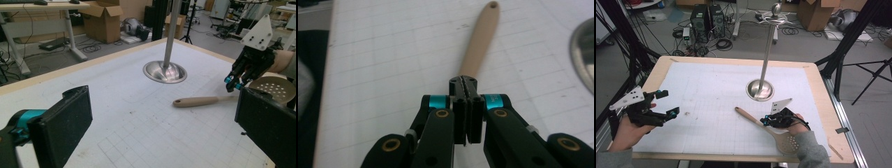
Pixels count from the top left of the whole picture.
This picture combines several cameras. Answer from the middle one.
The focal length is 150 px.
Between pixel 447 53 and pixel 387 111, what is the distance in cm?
8.6

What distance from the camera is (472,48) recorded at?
0.166 m

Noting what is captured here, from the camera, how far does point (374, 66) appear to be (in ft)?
0.538

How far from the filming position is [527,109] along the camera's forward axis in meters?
0.138

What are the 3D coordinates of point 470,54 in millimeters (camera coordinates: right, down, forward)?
(26, -31, 162)

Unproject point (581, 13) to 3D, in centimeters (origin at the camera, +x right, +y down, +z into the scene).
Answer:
(17.0, -8.8, 18.9)

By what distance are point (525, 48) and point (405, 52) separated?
0.135 metres

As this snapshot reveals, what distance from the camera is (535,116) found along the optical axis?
0.135m

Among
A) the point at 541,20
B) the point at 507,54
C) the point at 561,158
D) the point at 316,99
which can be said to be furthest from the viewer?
the point at 316,99

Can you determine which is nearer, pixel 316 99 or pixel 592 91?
pixel 592 91

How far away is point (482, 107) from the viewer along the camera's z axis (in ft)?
0.237

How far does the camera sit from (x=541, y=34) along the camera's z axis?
0.579ft

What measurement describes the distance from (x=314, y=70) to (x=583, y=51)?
38.4 cm

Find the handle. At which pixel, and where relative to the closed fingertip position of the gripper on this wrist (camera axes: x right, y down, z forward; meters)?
[480,38], offset (0.029, -0.057, 0.058)

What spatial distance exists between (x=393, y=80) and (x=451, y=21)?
0.102m

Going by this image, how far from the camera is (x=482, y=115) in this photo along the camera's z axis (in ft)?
0.241

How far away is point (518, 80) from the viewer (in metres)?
0.150

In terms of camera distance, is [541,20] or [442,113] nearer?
[442,113]
